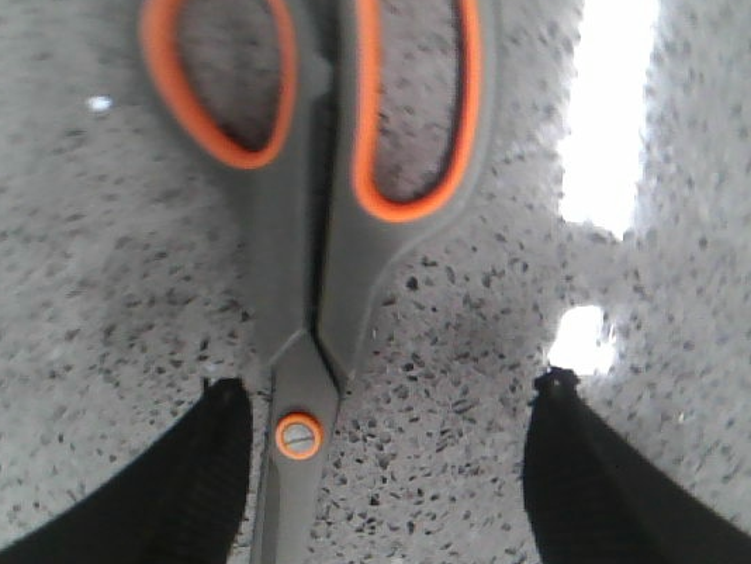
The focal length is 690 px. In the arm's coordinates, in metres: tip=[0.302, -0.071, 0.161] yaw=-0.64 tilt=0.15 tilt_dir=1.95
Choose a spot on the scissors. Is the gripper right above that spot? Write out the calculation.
Scissors: pixel (321, 276)
Going straight down, the gripper lands at: (413, 320)
Offset right in the picture ≈ -0.020 m
Offset up in the picture ≈ 0.012 m
Picture right, in the arm's axes = (cos(yaw), sin(yaw)) = (cos(-0.64), sin(-0.64)) = (0.802, -0.597)
Picture up, in the arm's axes = (-sin(yaw), cos(yaw)) = (0.597, 0.802)
Move = offset right × picture right + offset up × picture up = -0.020 × (0.802, -0.597) + 0.012 × (0.597, 0.802) = (-0.009, 0.022) m
Goal = tip + move = (0.302, -0.071) + (-0.009, 0.022) = (0.293, -0.049) m
Length of the move = √((-0.009)² + 0.022²) = 0.024 m
Lined up (within 0.02 m)? 0.024 ≥ 0.02, so no
